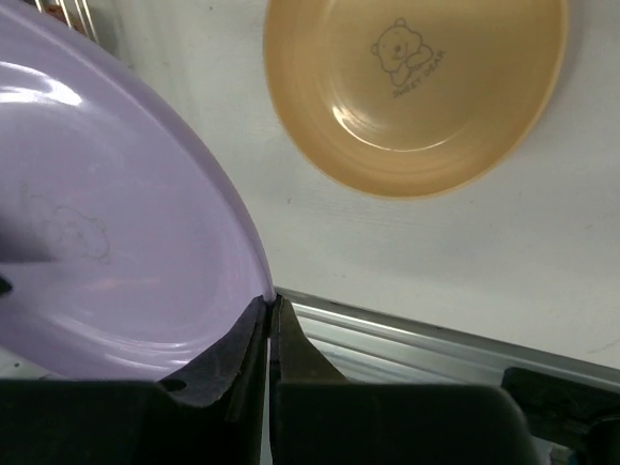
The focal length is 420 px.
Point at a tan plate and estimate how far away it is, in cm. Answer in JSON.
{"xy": [404, 96], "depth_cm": 30.8}
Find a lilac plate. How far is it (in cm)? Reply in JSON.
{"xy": [91, 197], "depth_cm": 16.7}
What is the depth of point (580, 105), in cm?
25.9
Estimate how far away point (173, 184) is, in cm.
14.7
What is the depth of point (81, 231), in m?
0.182
